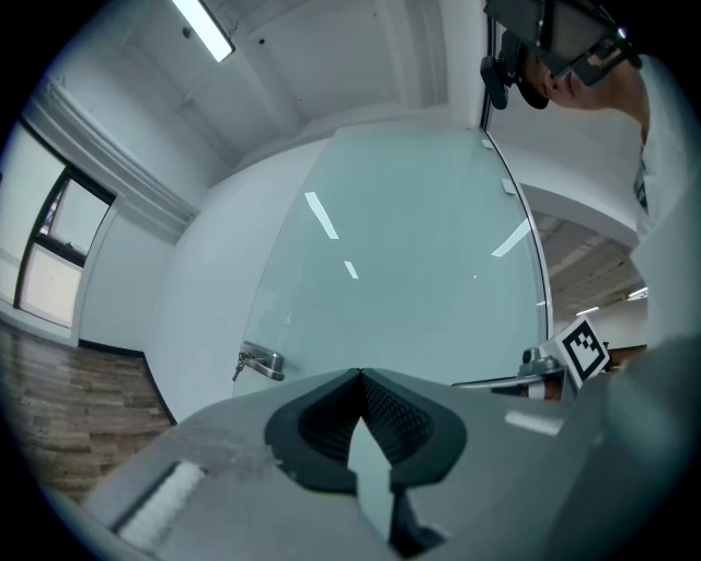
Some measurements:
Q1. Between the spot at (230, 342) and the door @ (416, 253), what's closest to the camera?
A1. the door @ (416, 253)

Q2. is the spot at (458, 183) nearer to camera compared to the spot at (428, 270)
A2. no

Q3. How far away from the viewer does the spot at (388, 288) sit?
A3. 42.6 cm

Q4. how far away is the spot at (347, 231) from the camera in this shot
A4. 52.1 cm

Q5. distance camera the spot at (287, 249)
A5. 56.9 cm

